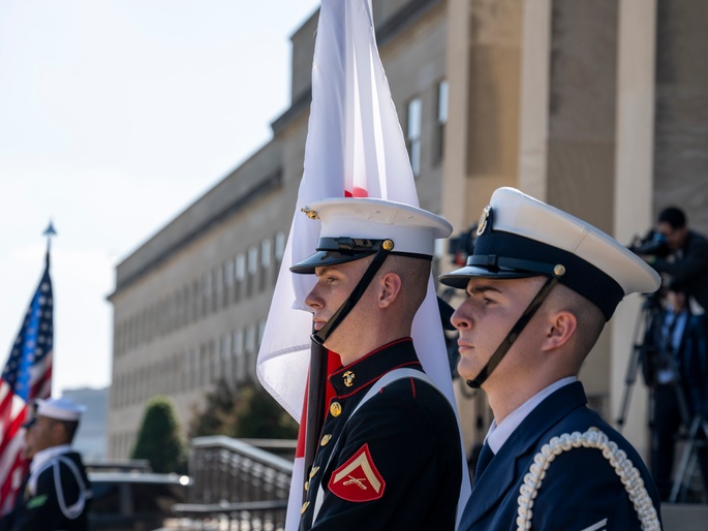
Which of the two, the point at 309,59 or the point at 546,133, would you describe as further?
the point at 309,59

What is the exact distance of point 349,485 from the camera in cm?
357

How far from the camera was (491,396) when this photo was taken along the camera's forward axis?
10.4 feet

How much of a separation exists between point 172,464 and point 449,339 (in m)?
36.9

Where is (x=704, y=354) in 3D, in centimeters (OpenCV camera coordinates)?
(252, 64, 1001)

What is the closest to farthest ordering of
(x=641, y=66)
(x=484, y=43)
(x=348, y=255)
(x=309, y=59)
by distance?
(x=348, y=255) < (x=641, y=66) < (x=484, y=43) < (x=309, y=59)

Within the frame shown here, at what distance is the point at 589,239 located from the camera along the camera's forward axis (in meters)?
3.15

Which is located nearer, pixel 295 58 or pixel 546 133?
pixel 546 133

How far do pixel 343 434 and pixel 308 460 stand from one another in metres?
0.53

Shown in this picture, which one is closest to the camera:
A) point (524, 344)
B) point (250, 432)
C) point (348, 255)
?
point (524, 344)

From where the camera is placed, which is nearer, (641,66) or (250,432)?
(641,66)

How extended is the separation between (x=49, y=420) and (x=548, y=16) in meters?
9.25

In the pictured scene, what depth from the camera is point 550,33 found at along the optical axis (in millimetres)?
16097

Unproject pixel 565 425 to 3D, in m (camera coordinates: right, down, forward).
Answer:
(0.45, 0.34, 2.94)

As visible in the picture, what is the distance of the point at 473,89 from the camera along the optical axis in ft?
60.7

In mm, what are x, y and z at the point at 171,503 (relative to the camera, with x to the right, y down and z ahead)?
(-2741, 3569, 20932)

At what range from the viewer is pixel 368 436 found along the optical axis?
12.0ft

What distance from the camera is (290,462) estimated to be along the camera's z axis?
1651 centimetres

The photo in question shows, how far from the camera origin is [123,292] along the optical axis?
7537cm

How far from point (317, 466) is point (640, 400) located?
10.0 m

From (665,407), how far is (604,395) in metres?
4.98

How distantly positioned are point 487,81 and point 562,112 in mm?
2674

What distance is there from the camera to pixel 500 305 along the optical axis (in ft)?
10.3
